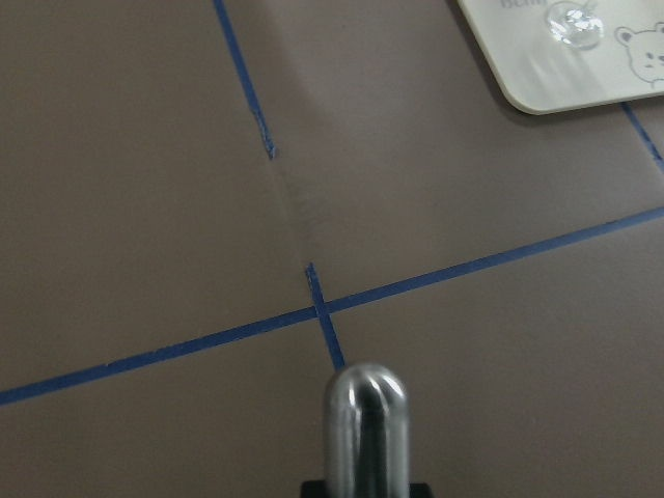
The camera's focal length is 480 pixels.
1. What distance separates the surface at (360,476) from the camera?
~13.9 cm
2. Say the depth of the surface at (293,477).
~34.9 cm
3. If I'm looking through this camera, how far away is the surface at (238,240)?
~40.8 cm
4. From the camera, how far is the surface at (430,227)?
~44.0 cm
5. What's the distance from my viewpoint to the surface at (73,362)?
~35.5 cm
